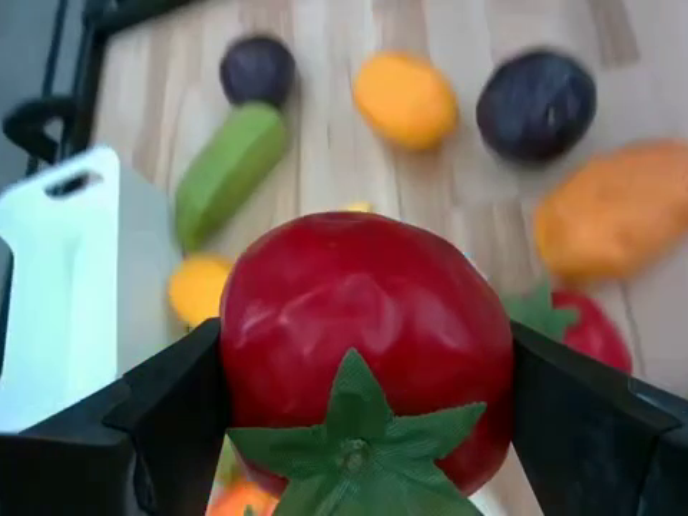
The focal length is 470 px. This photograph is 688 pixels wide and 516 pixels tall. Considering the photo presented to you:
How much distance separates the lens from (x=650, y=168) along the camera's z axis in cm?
23.4

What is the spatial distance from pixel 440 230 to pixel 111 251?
0.224 metres

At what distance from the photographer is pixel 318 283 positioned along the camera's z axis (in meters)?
0.081

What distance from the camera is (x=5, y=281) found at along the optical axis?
177.6cm

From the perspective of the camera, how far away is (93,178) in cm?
37.9

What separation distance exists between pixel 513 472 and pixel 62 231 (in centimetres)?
39.5

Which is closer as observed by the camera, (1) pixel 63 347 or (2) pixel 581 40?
(2) pixel 581 40

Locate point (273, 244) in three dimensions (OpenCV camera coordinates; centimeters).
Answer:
(-1.5, -0.3, 9.4)

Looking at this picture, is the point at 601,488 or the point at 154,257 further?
the point at 154,257

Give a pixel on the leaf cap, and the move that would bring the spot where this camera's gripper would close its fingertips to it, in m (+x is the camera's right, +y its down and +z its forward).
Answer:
(356,429), offset (-0.002, 0.009, -0.031)

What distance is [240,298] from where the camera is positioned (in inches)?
3.48

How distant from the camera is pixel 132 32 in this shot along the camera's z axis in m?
0.520

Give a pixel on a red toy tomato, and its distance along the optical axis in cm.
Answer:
(367, 344), 7.7 cm

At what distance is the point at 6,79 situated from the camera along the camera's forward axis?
7.524 ft

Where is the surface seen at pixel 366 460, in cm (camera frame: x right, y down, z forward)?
(0.4, 3.5, 7.9)

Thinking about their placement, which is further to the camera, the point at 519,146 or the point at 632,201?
the point at 519,146

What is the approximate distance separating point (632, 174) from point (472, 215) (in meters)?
0.099

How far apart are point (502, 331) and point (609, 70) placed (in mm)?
303

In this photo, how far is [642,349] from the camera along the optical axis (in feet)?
0.848
